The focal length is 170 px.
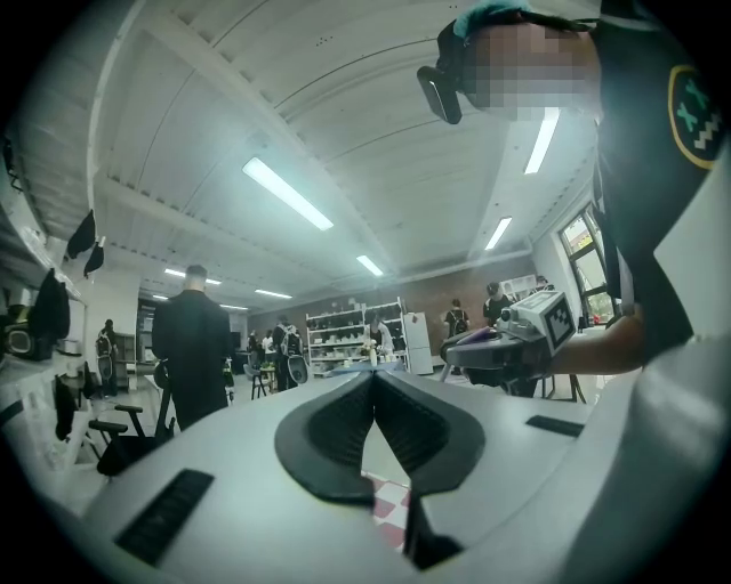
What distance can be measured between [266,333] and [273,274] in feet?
7.952

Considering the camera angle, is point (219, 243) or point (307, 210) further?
point (219, 243)

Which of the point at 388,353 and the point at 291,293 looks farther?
the point at 291,293

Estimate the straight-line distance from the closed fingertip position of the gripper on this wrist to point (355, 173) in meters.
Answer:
2.193

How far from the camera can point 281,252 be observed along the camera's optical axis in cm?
322.4

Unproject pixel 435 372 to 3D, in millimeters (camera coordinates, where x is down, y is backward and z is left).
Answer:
(2014, -3831, -1684)

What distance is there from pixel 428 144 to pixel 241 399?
507.9cm

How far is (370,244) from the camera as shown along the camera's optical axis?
3189 mm

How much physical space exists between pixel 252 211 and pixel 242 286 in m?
3.517

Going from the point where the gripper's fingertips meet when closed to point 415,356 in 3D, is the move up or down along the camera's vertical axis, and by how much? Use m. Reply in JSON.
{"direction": "down", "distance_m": 1.577}

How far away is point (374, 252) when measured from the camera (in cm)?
370.3

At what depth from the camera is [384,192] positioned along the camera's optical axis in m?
2.125

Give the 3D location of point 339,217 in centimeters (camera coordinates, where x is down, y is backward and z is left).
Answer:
(-111.6, -247.6, 41.2)

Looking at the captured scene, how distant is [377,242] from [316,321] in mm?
3222

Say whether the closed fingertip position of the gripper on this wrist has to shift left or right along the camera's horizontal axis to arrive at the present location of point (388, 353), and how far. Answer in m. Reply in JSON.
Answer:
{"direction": "right", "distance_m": 0.300}

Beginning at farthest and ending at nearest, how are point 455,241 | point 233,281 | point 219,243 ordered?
point 233,281
point 455,241
point 219,243

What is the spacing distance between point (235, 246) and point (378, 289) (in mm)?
3615

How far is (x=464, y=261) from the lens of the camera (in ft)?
14.258

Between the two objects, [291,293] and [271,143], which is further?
[291,293]

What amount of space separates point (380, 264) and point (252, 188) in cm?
312.9

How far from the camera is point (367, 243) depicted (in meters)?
3.325

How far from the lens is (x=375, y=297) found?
16.001 feet

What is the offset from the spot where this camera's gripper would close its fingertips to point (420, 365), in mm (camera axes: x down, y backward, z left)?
(1789, -3814, -1310)

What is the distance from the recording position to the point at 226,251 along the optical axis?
2745mm

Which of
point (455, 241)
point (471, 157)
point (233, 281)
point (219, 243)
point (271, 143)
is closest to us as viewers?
point (271, 143)

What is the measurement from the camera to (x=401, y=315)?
14.231ft

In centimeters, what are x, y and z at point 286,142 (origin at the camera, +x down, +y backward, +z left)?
(-122.3, -107.3, 66.3)
